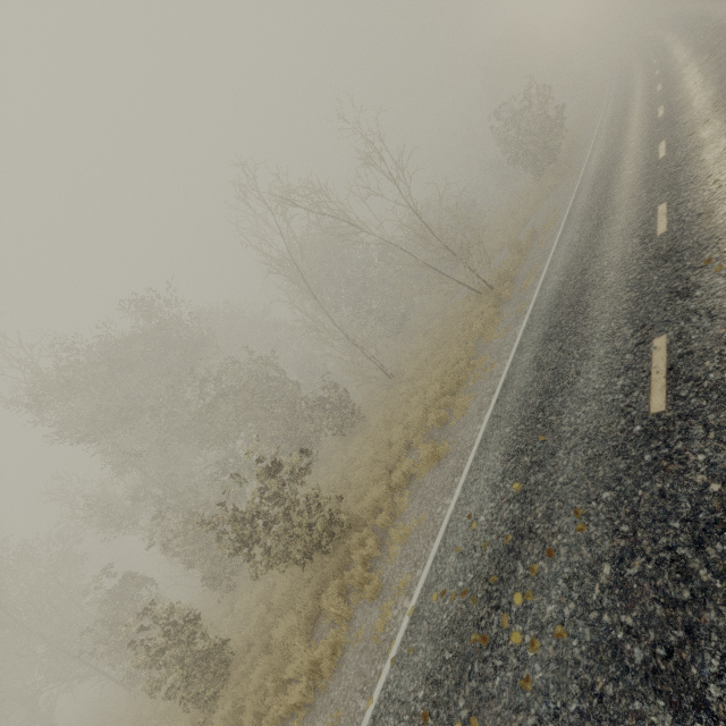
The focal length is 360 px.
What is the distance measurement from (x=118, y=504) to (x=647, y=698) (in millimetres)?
21213

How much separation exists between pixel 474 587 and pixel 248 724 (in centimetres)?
638

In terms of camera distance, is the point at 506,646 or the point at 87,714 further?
the point at 87,714

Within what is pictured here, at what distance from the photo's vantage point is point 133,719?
13.7m

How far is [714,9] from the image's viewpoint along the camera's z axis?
19547mm

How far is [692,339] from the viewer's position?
4785 millimetres

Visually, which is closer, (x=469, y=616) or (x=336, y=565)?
(x=469, y=616)

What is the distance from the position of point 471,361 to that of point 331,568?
7.18m

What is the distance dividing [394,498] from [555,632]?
557cm

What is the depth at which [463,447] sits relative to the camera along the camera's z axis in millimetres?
8438

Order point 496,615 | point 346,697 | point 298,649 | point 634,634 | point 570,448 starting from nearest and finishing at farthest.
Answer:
point 634,634 → point 496,615 → point 570,448 → point 346,697 → point 298,649

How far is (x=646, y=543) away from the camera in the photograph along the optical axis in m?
3.49

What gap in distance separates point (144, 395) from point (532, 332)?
1776 cm

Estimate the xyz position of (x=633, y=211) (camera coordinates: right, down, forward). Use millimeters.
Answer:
(6900, -3862, 9258)

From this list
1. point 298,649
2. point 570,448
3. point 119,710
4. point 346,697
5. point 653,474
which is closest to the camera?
point 653,474

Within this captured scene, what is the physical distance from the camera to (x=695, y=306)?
203 inches

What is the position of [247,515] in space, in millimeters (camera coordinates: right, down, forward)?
(-2815, 3730, 8875)

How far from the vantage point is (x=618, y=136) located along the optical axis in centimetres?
1655

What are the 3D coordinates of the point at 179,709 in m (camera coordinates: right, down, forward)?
(-5.30, 10.02, 10.50)

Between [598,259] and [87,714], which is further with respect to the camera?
[87,714]

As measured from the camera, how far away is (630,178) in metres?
11.2

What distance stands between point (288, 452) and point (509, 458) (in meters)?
15.6

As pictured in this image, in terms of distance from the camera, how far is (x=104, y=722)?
17.2 meters
